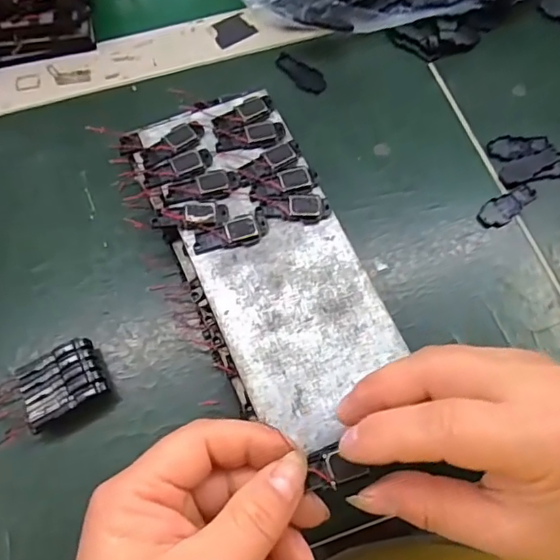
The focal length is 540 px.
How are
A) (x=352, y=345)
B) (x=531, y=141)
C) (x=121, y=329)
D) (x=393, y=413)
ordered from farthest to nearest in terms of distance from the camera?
(x=531, y=141), (x=121, y=329), (x=352, y=345), (x=393, y=413)

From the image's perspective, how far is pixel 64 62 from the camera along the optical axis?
35.7 centimetres

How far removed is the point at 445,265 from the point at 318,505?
0.157 m

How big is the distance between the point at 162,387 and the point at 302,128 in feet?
0.597

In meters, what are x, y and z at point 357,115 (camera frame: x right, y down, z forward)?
(0.050, -0.106, 0.346)

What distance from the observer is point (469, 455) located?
17.3cm

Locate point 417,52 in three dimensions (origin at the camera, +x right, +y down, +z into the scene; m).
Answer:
(0.093, -0.154, 0.364)

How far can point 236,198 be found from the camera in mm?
287

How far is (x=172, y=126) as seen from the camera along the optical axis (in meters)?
0.305

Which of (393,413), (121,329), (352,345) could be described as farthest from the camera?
(121,329)

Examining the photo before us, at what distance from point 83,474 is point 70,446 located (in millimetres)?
15

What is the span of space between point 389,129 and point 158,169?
0.148m

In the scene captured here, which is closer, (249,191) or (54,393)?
(54,393)

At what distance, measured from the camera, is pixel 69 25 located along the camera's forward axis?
0.347 meters

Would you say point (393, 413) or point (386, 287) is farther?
point (386, 287)

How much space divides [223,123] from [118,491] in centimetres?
20.2

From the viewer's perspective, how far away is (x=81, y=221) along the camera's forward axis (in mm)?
315

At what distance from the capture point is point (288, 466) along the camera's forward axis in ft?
0.662

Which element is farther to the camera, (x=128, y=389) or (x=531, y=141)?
(x=531, y=141)

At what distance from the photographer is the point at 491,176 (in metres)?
0.329

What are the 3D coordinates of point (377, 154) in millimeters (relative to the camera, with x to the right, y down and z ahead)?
(61, -78, 333)

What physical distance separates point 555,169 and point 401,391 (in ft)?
0.682

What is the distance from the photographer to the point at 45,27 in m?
0.342
